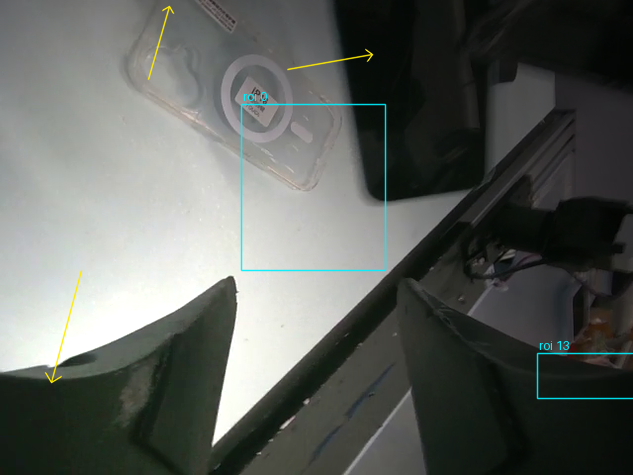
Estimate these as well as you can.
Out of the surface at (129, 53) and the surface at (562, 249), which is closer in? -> The surface at (129, 53)
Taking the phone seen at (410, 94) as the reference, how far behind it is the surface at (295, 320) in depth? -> 143 mm
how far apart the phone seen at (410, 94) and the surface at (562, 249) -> 385 mm
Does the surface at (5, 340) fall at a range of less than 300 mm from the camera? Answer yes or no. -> Yes
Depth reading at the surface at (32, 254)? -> 198 mm
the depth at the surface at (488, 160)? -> 203 mm
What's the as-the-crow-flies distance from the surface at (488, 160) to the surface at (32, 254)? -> 242 mm
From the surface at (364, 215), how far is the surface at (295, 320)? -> 117 mm
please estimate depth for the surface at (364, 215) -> 366 mm
